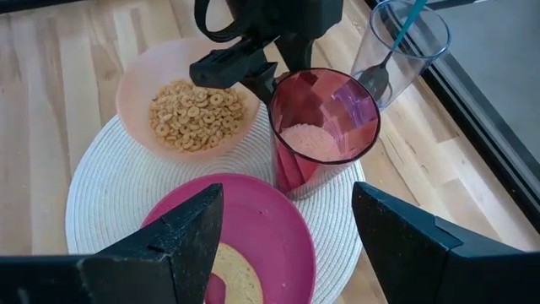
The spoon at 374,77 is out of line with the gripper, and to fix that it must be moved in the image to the left.
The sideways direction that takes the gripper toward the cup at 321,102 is right.
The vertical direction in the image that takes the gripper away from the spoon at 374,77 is down.
